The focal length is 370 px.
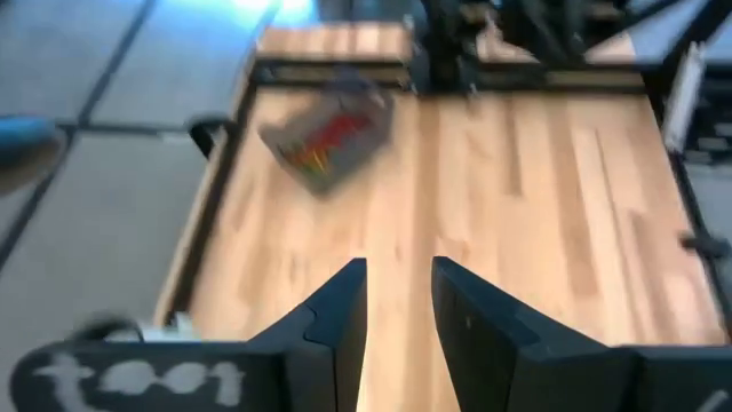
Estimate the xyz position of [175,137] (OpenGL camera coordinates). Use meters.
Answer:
(-0.945, 0.355, -1.807)

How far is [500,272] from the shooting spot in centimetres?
52.9

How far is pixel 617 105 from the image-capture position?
65.1 cm

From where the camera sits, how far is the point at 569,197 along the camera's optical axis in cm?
57.5

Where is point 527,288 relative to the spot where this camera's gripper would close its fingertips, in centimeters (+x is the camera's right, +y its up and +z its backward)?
(21.3, -9.1, -40.6)

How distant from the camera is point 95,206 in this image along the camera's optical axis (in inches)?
64.93

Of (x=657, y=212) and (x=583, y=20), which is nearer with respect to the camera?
(x=583, y=20)

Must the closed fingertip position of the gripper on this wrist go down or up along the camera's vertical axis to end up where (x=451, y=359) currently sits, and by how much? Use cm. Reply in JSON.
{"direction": "down", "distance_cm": 1.7}

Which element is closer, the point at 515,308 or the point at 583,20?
the point at 515,308

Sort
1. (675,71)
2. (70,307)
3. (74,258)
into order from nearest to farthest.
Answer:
(675,71)
(70,307)
(74,258)

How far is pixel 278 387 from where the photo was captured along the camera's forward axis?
36mm

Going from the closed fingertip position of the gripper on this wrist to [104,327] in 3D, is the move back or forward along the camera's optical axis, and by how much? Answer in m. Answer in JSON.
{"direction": "forward", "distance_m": 0.234}

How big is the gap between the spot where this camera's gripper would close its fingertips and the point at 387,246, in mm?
453

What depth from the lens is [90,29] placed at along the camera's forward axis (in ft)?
7.462

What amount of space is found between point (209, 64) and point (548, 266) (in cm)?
210.0

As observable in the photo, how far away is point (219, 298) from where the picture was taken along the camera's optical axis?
54.4 cm

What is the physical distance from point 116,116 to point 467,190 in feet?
6.635

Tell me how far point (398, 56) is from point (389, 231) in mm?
374

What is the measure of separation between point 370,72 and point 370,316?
18.27 inches

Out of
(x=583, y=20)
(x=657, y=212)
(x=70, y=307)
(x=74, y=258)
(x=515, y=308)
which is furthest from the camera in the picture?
(x=74, y=258)

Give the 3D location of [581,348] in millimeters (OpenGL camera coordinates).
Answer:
(34, -22, -58)

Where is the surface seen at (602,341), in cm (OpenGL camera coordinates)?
(30.4, -17.0, -47.6)

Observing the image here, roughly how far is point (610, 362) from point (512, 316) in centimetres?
2.9

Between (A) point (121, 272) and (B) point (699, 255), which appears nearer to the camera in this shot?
(B) point (699, 255)

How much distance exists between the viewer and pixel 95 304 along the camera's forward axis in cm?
143.7

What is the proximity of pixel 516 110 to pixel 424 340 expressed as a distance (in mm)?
435

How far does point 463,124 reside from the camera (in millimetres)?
657
